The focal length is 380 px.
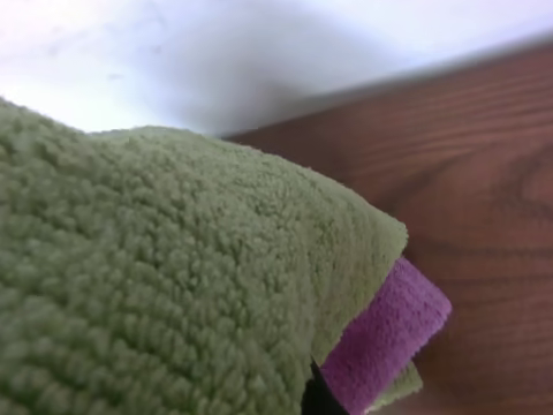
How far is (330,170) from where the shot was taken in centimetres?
27.6

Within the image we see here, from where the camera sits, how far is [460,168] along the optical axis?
10.17 inches

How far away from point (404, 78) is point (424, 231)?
0.396 ft

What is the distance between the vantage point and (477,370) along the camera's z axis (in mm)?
217

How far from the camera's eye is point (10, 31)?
21.1 centimetres

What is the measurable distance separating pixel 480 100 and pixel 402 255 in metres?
0.128

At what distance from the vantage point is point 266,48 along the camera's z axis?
253 mm

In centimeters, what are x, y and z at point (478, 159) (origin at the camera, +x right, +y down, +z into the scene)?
(13.7, -3.2, 25.8)

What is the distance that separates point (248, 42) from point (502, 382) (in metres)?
0.255

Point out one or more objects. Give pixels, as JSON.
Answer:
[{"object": "purple towel", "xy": [385, 334]}, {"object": "cloth", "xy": [97, 265]}]

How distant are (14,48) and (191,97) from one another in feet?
0.374

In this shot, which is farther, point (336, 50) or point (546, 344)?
point (336, 50)

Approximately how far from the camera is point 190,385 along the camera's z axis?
50mm

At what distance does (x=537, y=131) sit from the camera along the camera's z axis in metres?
0.257

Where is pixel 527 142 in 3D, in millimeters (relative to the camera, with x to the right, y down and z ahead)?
(167, -44, 255)

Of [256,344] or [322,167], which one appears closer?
[256,344]

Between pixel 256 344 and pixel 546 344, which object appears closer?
pixel 256 344

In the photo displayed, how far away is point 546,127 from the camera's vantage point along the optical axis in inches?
10.10
